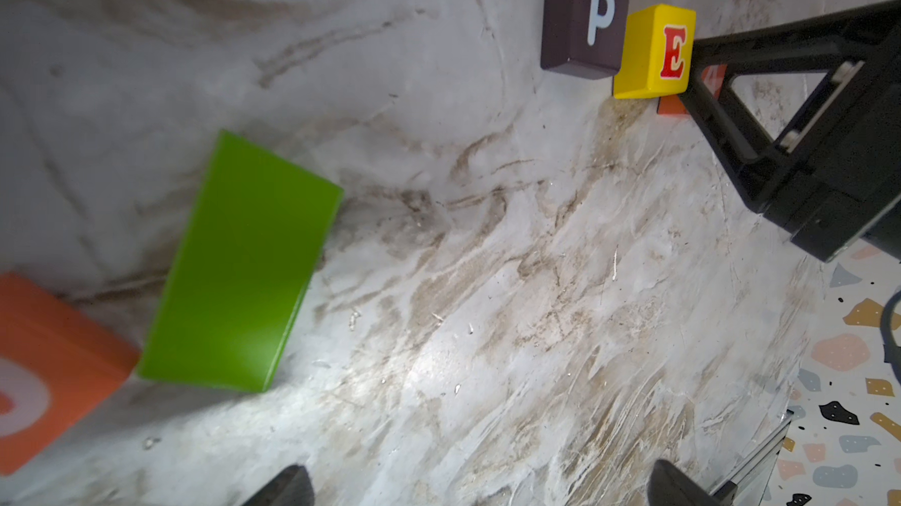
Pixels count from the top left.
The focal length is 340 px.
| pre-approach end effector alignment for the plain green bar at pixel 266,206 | 5.3 cm left, then 6.6 cm up |
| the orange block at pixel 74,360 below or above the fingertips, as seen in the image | above |
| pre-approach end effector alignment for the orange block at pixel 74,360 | 8.9 cm left, then 4.1 cm up |
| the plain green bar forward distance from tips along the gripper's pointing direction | 2.2 cm |
